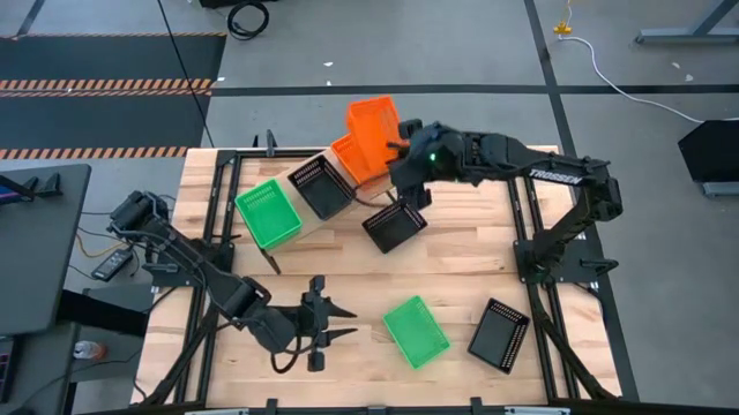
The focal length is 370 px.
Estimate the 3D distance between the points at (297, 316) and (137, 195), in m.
0.370
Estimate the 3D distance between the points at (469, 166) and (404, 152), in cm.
16.0
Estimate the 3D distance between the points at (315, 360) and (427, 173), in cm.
40.2
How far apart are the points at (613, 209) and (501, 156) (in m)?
0.242
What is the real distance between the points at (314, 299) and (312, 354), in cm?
10.7
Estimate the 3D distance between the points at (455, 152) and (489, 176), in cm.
6.8
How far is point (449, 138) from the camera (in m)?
0.590
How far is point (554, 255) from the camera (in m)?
0.904
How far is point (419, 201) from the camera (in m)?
0.746
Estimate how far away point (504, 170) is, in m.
0.609
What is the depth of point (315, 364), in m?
0.667
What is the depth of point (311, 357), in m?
0.675
